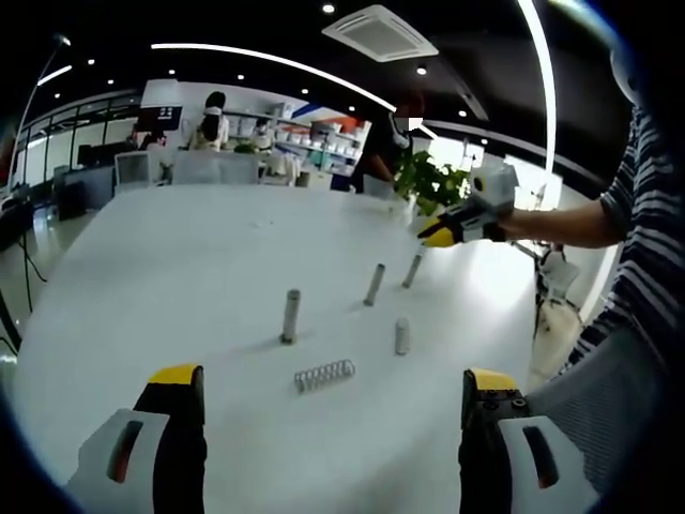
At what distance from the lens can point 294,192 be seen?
1.034 m

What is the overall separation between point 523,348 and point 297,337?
366mm

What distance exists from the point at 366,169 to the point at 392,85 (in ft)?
12.267

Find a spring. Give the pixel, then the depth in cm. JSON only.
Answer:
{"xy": [323, 373], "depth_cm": 18.9}

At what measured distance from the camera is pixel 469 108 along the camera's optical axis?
130.92 inches

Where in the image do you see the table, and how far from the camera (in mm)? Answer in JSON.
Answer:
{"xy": [214, 278], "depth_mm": 276}

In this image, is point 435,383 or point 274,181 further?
point 274,181

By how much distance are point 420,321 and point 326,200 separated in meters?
0.795

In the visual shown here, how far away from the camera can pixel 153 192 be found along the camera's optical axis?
0.628 meters

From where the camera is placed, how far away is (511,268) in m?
0.747

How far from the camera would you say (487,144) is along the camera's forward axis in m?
3.943

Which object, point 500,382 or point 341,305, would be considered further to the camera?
point 341,305

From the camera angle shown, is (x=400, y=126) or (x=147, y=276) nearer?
(x=147, y=276)

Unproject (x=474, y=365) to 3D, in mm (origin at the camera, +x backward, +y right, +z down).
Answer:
(-227, 169, 124)

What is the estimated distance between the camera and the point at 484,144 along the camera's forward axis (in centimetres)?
400.4

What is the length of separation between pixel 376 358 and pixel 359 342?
1.08 inches

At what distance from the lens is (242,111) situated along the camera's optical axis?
373.2 centimetres

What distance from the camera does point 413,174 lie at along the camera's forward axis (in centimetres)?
84.6

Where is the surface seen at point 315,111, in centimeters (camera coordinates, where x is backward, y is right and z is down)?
(-445.5, -56.1, -364.5)
